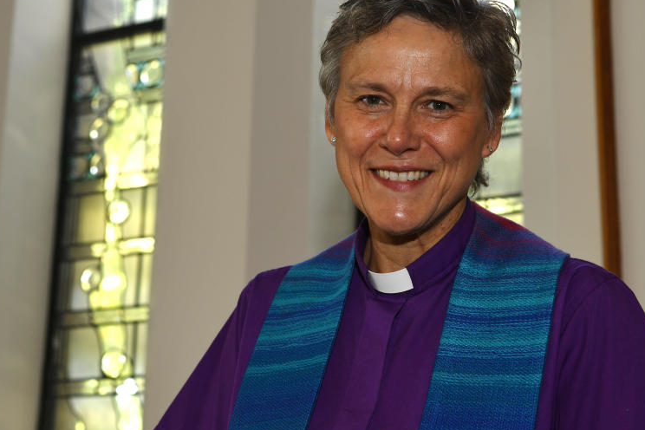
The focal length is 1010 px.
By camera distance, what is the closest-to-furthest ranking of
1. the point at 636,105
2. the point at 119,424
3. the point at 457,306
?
1. the point at 457,306
2. the point at 636,105
3. the point at 119,424

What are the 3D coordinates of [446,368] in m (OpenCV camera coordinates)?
(0.21, 0.26, 1.72)

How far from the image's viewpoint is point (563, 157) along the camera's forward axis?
123 inches

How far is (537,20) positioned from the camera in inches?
138

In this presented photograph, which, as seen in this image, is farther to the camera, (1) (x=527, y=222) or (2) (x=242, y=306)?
(1) (x=527, y=222)

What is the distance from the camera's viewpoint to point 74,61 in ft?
16.7

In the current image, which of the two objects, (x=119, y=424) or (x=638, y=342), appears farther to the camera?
(x=119, y=424)

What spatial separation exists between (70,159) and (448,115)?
3511 millimetres

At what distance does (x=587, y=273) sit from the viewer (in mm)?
1665

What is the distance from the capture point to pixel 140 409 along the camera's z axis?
4432mm

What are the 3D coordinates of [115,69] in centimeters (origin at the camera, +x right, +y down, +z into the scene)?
(-103, -72, 505)

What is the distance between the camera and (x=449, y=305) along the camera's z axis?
1824mm

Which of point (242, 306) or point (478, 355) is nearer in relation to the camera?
point (478, 355)

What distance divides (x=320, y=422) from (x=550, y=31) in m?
2.02

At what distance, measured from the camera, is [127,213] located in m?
4.73

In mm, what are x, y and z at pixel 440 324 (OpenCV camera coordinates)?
(215, 199, 1835)

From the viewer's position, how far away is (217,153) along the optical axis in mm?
3684

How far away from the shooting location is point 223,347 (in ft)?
6.96

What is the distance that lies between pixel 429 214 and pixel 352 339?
0.30 meters

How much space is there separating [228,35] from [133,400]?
1.71 metres

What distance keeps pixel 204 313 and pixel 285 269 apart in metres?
1.42

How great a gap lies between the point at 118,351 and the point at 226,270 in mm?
1249

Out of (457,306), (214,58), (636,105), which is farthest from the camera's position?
(214,58)
